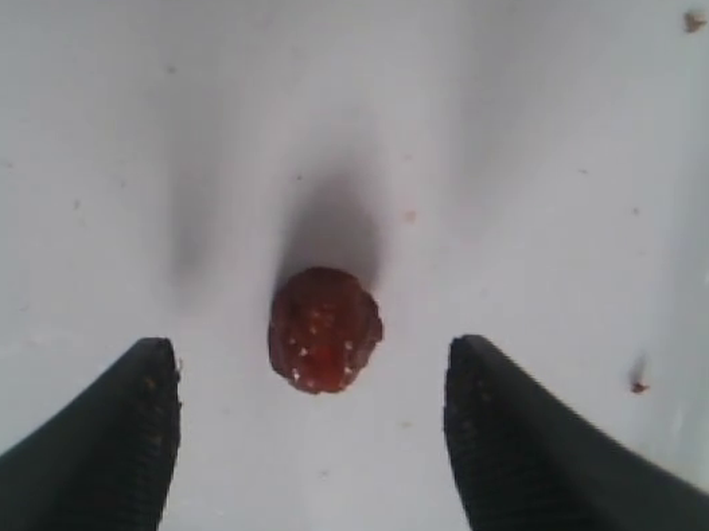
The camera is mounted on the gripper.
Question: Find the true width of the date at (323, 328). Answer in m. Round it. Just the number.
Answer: 0.02

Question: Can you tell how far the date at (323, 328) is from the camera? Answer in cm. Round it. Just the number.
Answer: 12

